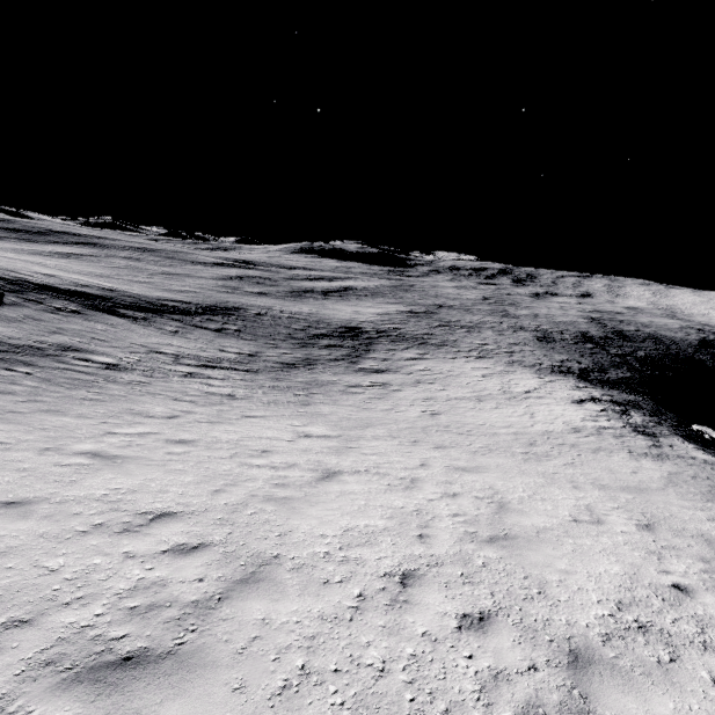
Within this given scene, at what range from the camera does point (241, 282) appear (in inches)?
2490

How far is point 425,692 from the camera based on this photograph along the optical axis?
3.70m

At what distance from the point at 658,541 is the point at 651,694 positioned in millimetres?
4681

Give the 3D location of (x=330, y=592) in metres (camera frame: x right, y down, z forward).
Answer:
(-0.36, 3.15, 4.98)

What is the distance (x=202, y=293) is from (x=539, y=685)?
46.9 metres

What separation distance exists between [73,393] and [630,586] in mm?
15764

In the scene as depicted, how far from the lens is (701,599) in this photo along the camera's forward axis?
5.81 m

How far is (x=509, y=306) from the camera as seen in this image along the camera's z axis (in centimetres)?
6842

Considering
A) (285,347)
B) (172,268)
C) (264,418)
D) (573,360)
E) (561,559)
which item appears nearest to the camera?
(561,559)

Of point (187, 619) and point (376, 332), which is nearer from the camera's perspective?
point (187, 619)

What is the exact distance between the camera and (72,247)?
75.4 metres

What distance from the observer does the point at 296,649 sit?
4009 mm

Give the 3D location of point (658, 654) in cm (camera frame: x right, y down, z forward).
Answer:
(368, 363, 458)

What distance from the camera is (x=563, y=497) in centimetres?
938

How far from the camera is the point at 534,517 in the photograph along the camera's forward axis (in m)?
8.13

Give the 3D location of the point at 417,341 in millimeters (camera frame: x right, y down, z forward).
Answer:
(6093, -1674, 37745)

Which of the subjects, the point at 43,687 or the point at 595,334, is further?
the point at 595,334

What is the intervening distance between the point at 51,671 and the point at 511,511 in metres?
7.99

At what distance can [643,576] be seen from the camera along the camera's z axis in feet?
20.7

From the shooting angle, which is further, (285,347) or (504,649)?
(285,347)

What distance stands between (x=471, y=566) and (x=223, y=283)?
192 feet

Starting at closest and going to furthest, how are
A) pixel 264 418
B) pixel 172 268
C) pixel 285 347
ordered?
pixel 264 418
pixel 285 347
pixel 172 268

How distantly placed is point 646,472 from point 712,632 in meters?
8.28
